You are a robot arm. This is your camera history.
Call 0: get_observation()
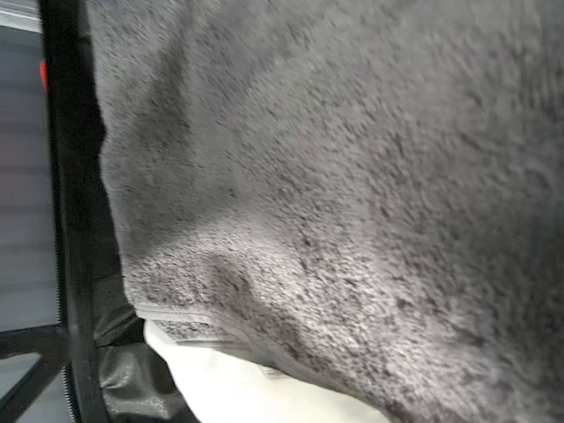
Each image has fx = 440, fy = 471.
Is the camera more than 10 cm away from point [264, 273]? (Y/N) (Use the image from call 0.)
Y

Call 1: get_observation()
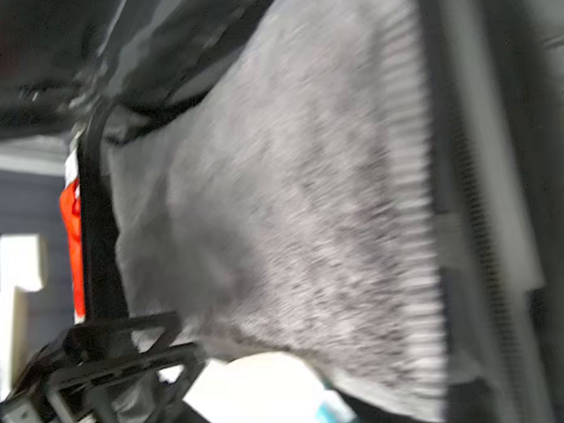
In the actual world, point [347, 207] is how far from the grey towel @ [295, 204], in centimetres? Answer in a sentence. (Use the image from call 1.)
Taking depth into account, point [347, 207] and the grey towel @ [295, 204] are 4.7 cm apart.

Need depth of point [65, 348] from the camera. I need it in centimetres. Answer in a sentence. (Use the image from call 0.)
From the lens, point [65, 348] is about 18.8 cm away.

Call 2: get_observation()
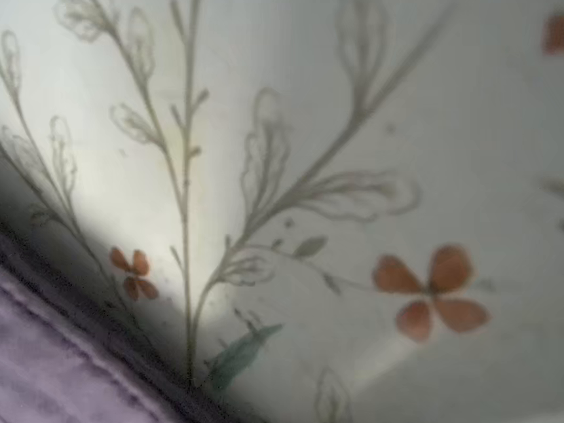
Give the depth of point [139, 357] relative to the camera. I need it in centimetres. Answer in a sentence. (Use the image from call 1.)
Point [139, 357] appears at a camera distance of 22.2 cm.

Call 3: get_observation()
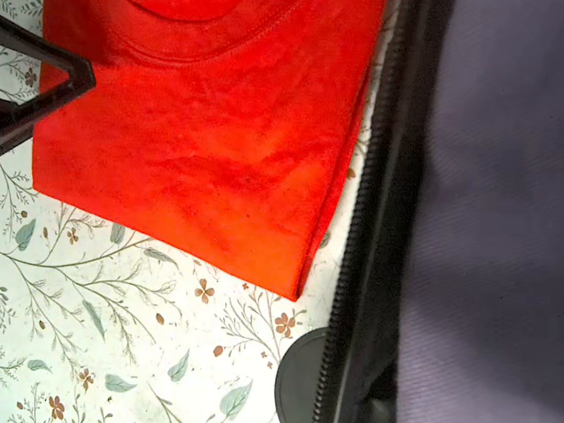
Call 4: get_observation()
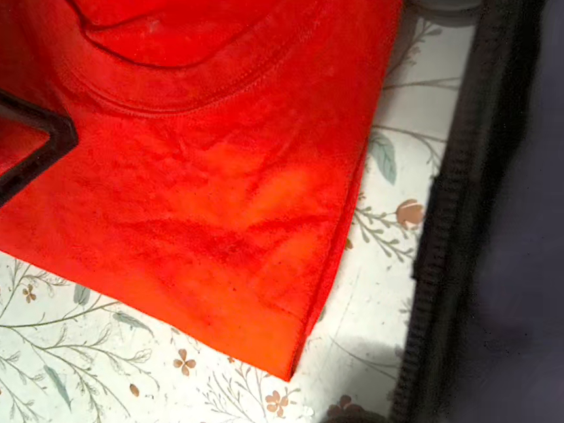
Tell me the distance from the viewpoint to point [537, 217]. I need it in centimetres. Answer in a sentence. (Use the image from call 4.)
The camera depth at point [537, 217] is 9.8 cm.

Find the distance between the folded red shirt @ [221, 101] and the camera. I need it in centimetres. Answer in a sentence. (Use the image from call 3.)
From the lens, the folded red shirt @ [221, 101] is about 25.4 cm away.

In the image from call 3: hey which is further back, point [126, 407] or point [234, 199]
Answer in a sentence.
Given point [126, 407] and point [234, 199], the farther one from the lens is point [126, 407].

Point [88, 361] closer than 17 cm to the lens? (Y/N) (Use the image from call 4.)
N

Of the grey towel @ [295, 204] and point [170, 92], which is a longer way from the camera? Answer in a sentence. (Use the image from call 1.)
Of the grey towel @ [295, 204] and point [170, 92], the one farther from the camera is point [170, 92].

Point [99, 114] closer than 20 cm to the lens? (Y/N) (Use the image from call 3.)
N

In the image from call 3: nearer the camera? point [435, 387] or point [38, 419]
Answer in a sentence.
Point [435, 387] and point [38, 419] differ in depth, and the closer of them is point [435, 387].

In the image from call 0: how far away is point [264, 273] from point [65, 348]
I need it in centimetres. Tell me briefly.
Straight-line distance, point [65, 348] to point [264, 273]: 9.6 cm.

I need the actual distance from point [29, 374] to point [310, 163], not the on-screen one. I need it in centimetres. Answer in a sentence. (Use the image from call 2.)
The Euclidean distance from point [29, 374] to point [310, 163] measures 8.4 cm.

